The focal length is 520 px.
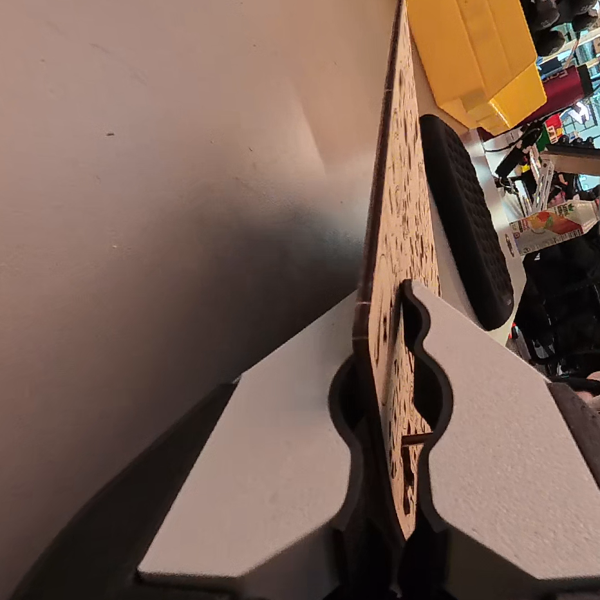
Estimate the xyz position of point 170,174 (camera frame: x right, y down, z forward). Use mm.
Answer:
(-31, -32, 149)

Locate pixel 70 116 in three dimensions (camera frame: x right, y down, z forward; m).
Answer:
(-0.047, -0.039, 0.129)

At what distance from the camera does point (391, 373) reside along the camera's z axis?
0.112 meters

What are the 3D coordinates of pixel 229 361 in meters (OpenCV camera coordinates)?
(-0.016, 0.017, 0.142)

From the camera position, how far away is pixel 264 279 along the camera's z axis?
0.169 meters

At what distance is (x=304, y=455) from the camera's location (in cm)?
8.1

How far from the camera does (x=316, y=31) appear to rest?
28.2cm

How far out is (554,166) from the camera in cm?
129.1

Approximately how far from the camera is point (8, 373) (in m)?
0.098

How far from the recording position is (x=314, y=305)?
0.190 meters

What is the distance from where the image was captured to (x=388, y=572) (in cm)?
11.1

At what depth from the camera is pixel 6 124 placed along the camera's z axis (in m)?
0.115
